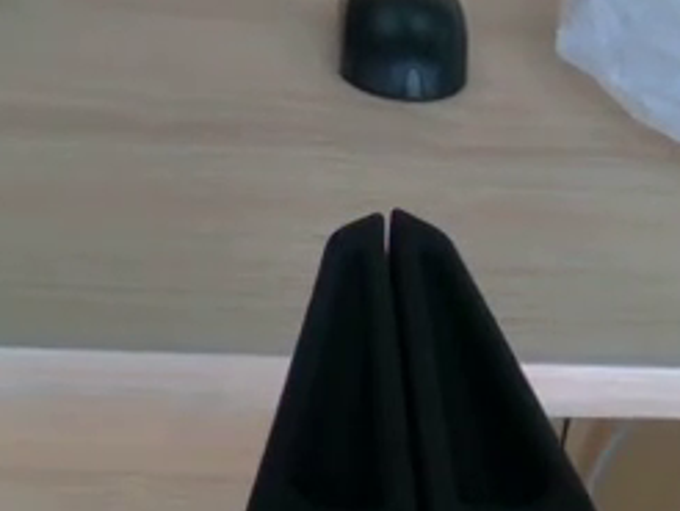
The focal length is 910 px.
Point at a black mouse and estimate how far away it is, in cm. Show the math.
Pixel: (407, 42)
Edges: (341, 35), (465, 35)
Size in the image = 465 - 341 = 124 px
Physical size ≈ 4.9 cm
Depth = focal length * physical size / size in the image = 910 * 4.9 / 124 = 36.0 cm
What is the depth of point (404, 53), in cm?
34.4
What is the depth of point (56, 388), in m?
0.23
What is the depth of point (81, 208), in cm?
27.4
